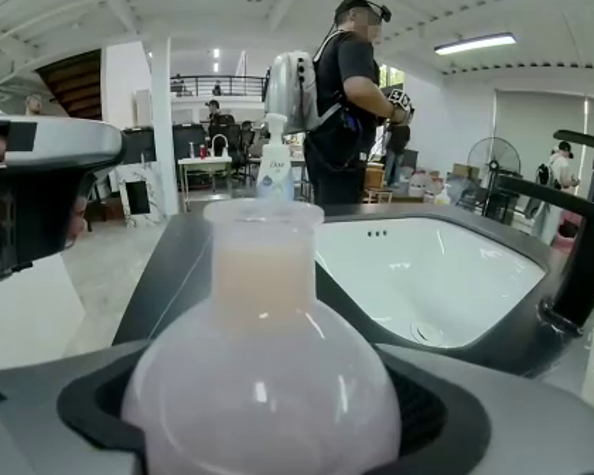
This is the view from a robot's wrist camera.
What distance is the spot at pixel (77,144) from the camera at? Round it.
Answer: about 0.08 m
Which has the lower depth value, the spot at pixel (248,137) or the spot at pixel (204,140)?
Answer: the spot at pixel (204,140)
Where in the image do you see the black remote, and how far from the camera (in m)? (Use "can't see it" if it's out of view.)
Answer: can't see it
